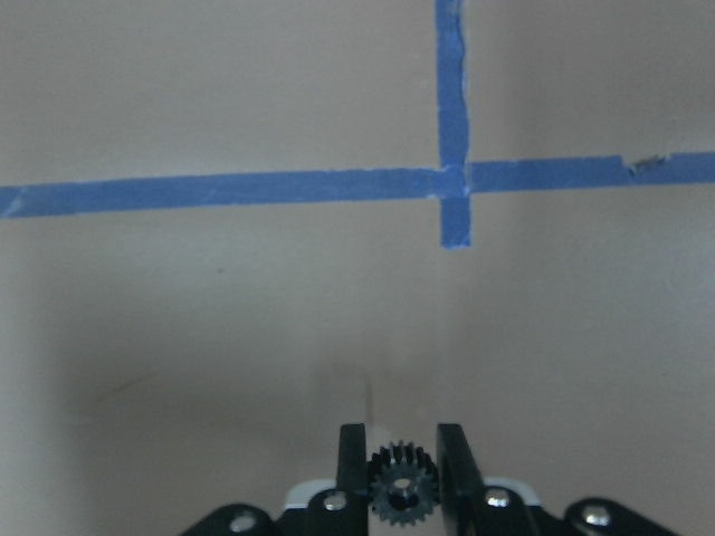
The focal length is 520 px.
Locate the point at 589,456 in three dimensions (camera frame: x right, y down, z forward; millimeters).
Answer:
(80, 65, 180)

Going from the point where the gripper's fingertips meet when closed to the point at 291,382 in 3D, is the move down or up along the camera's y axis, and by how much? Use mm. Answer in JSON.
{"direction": "up", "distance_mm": 19}

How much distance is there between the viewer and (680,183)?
0.551 feet

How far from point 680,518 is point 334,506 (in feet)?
0.473

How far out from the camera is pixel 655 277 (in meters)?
0.172

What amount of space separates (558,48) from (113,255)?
0.159 meters

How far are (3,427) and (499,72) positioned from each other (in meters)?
0.208

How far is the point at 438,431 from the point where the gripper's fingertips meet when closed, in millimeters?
17

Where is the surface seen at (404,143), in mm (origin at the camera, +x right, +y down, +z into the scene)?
(14, -41, 167)

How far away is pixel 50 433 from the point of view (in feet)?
0.598

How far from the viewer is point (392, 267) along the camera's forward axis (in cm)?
17.3

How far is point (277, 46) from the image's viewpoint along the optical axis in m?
0.164

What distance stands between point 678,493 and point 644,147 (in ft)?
0.396

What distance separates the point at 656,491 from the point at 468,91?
0.153 meters

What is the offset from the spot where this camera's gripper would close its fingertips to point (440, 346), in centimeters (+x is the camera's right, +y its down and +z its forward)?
(1.5, -3.1, 1.6)

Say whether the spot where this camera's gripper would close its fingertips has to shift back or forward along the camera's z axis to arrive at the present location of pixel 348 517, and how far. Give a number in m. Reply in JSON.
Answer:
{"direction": "back", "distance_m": 0.053}

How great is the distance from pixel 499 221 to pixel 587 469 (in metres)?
0.093

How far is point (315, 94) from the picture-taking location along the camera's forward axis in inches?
6.53

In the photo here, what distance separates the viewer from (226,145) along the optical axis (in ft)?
0.552

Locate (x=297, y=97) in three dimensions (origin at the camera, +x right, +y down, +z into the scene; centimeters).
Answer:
(-2.0, -5.5, 16.6)

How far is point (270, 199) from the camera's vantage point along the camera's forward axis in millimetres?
170

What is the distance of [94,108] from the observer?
167mm
